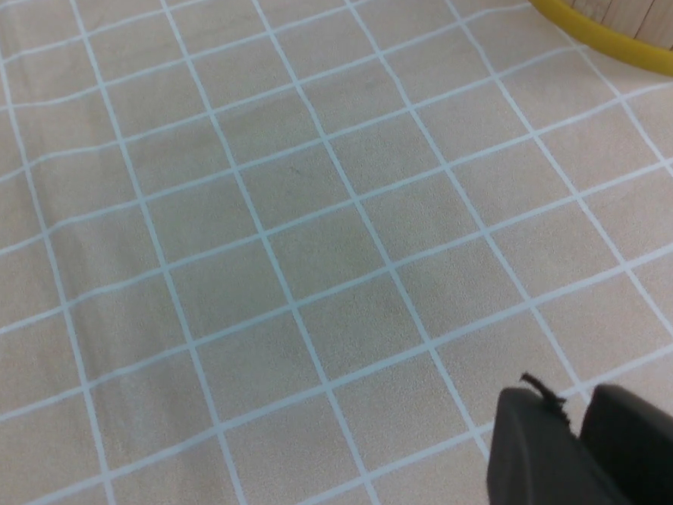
What's the range from the camera to point (589, 217), in cm? Just the number.

33.0

Length of the straight line joining point (397, 282) and the steamer at (639, 48), in cm? Just the number.

17.8

How much farther from the camera is the steamer at (639, 48) than point (316, 315), in cm? Just the number.

5.4

How far is point (561, 364) from where the picture was taken, in cm? Just the number.

29.7

Estimate the camera's range to point (419, 226). Use cm. Just the number.

32.8

Quick check: how far is point (561, 364) from point (316, 315), in cm? Just the number.

10.6

How far from point (560, 362) is point (268, 301), in cm? Just the number.

12.9

